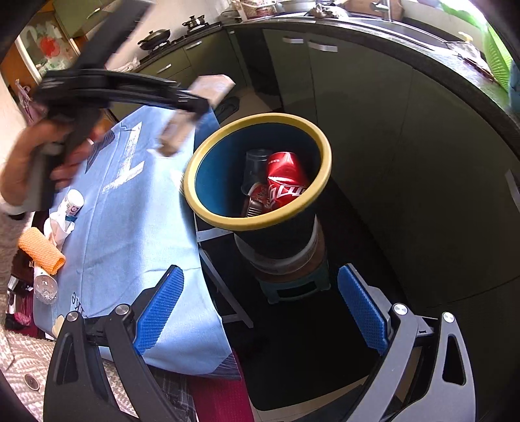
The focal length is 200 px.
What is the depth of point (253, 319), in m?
0.756
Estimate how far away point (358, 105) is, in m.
0.426
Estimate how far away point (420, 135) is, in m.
0.269
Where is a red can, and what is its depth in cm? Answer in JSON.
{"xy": [285, 182], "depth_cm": 31.3}
